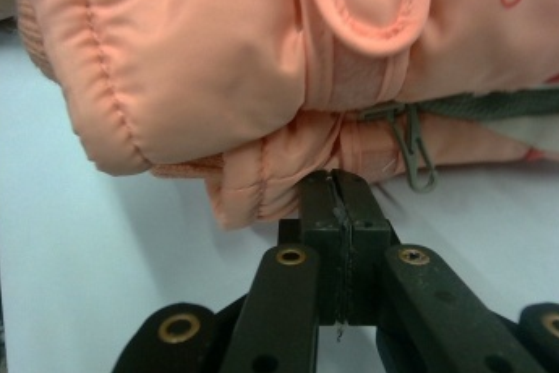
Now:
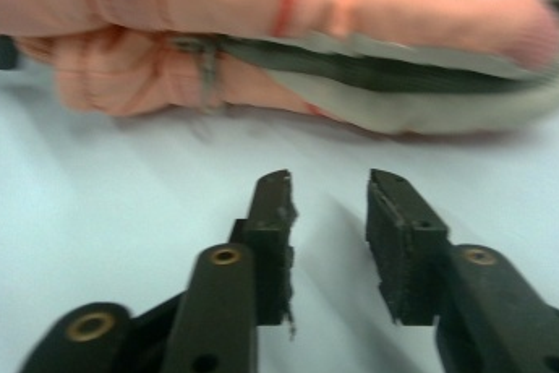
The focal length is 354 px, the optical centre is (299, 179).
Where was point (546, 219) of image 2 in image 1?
out of view
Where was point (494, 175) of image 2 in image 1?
out of view
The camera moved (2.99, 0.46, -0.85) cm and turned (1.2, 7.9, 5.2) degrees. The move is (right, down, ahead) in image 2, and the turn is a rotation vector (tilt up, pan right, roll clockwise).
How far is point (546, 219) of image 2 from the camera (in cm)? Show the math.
In image 1: out of view, so can't triangulate
Estimated depth ≈ 12.1 cm
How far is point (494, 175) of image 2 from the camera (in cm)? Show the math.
In image 1: out of view, so can't triangulate
Estimated depth ≈ 13.1 cm
